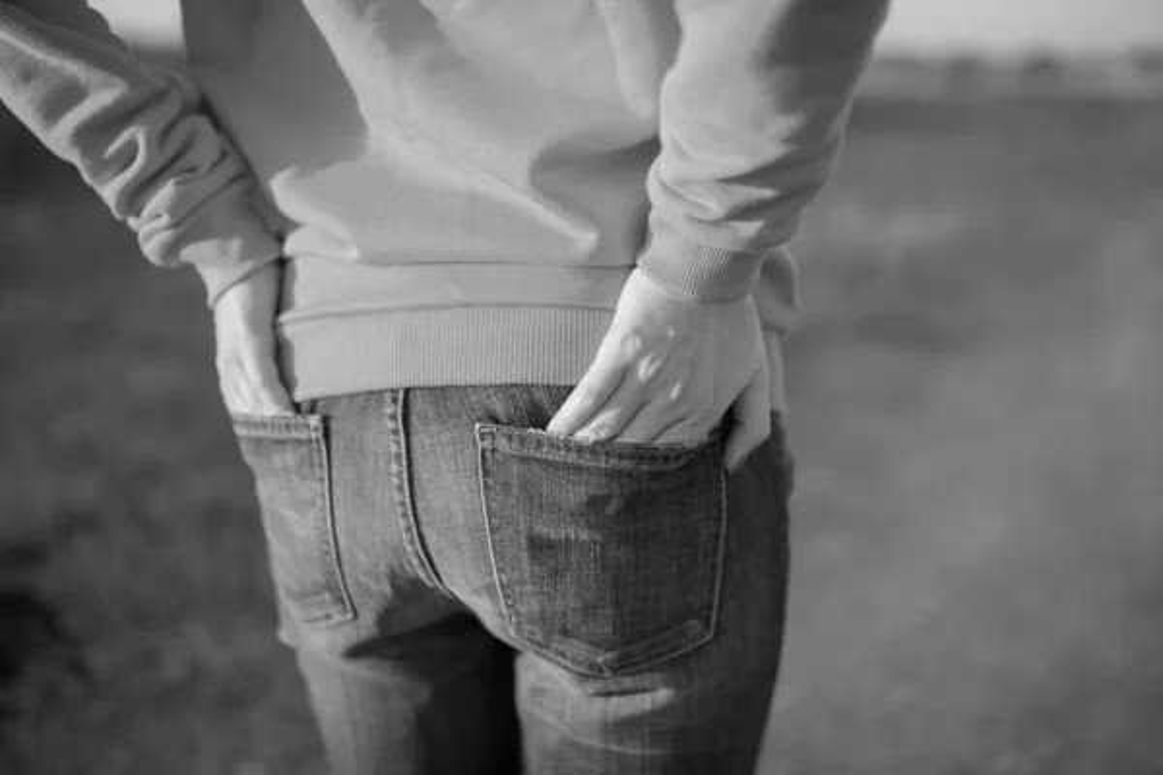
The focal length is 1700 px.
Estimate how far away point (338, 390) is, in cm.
104.6
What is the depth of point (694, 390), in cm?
100.6
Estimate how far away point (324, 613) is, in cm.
111.3
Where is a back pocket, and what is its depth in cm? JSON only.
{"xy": [603, 545], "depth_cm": 102.1}
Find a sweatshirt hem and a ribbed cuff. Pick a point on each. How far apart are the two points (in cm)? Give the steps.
Sweatshirt hem: at (446, 351), depth ≈ 101.4 cm
Ribbed cuff: at (700, 268), depth ≈ 98.6 cm
Gap in the image plane ≈ 15.7 cm
Depth gap = 101.4 - 98.6 = 2.8 cm
Total distance = sqrt(gap in the image plane^2 + depth gap^2) = sqrt(15.7^2 + 2.8^2) = 15.9 cm
